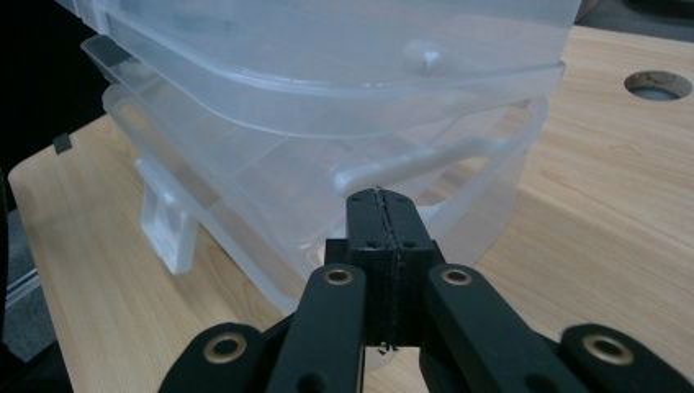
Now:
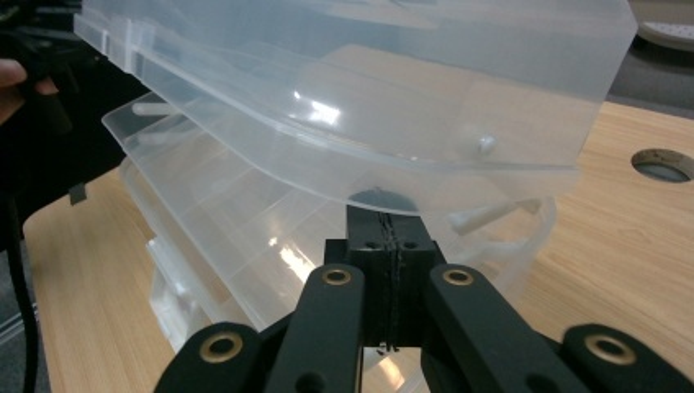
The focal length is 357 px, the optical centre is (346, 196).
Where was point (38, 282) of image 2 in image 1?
[29, 225]
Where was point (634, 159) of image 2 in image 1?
[627, 82]
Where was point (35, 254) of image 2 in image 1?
[23, 201]
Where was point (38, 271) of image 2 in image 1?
[28, 215]
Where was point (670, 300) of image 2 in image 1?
[657, 205]
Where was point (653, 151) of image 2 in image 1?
[647, 73]
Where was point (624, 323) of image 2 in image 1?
[612, 227]
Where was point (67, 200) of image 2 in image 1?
[52, 150]
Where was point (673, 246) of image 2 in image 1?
[662, 157]
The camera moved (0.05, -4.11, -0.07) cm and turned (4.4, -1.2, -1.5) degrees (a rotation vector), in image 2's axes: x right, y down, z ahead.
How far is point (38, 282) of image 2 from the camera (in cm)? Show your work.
In image 1: (29, 225)
Lens distortion: small
Corrected for the turn = (29, 225) rotated by (-4.4, 1.2, 1.5) degrees = (39, 244)
Shift in y = 244 - 282 = -38 px
Pixels from centre = 244 - 196 = 48 px
Depth = (focal length × move down - pixels from centre × move ahead) / shift = (357 × (-4.11) - 48 × (-0.07)) / (-38) = (-1467.27 - (-3.36)) / (-38) = -1463.91 / (-38) = 38.5 cm
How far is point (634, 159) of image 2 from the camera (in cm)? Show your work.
In image 1: (627, 82)
Lens distortion: small
Corrected for the turn = (627, 82) rotated by (-4.4, 1.2, 1.5) degrees = (636, 117)
Shift in y = 117 - 159 = -42 px
Pixels from centre = 117 - 196 = -79 px
Depth = (focal length × move down - pixels from centre × move ahead) / shift = (357 × (-4.11) - (-79) × (-0.07)) / (-42) = (-1467.27 - 5.53) / (-42) = -1472.8 / (-42) = 35.1 cm
